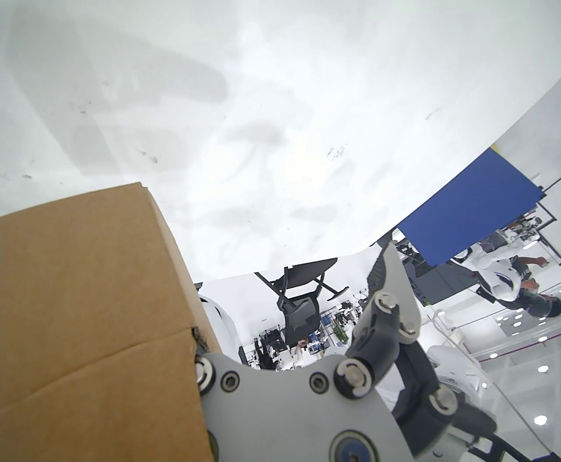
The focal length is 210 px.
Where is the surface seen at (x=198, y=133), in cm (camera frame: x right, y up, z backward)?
(-5.7, 8.0, -15.9)

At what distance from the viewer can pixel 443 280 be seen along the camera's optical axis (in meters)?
4.565

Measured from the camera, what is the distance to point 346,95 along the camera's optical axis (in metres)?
0.184

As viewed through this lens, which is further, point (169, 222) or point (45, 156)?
point (169, 222)

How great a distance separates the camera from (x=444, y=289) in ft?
15.127

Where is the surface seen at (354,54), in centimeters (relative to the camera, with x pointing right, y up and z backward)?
(6.3, 14.2, -15.5)

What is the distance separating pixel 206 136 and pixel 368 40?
14.5 cm

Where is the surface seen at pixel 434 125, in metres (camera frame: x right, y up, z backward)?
(0.220, 0.151, -0.271)

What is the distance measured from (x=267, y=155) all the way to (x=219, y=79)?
0.261 feet

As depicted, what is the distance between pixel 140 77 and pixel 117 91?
0.016 m

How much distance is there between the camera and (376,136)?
0.808ft

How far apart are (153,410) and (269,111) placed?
19.0 cm

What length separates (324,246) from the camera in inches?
18.47

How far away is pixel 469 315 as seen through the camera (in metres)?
5.390

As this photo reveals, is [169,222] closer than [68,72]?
No

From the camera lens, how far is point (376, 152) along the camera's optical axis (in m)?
0.272

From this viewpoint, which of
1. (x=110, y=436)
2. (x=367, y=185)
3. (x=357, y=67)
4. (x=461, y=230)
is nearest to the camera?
(x=110, y=436)

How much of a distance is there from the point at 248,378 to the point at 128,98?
162mm

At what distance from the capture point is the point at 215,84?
0.136 m

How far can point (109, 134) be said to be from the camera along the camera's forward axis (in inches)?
5.24

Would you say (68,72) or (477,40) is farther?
(477,40)

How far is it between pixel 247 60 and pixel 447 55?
0.204 m

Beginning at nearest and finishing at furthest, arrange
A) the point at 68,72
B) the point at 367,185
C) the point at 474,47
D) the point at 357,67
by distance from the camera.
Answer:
the point at 68,72
the point at 357,67
the point at 474,47
the point at 367,185
